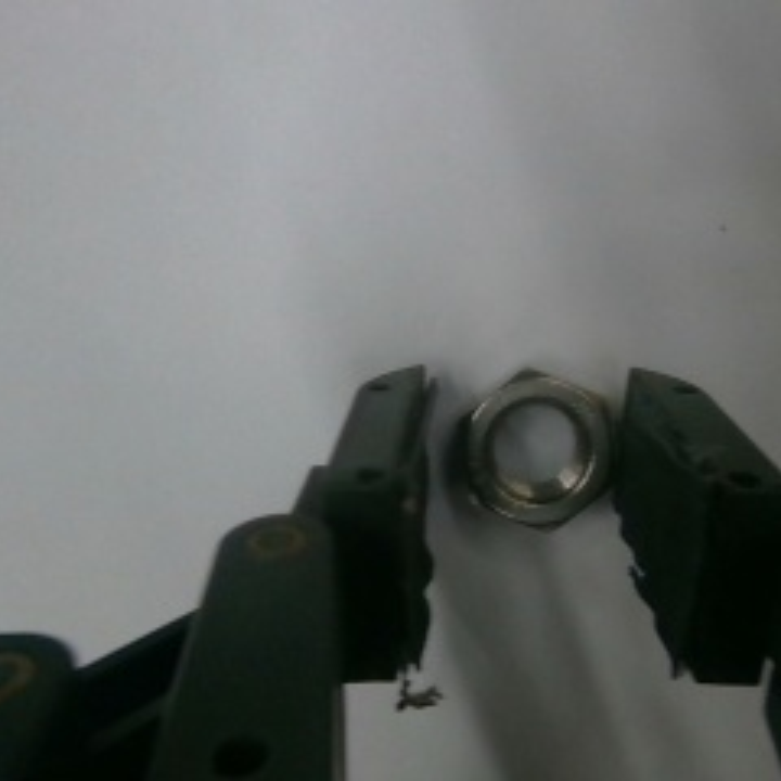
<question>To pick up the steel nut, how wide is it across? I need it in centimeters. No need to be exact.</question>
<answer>2 cm.</answer>
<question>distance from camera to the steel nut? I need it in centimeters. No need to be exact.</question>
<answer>9 cm.</answer>
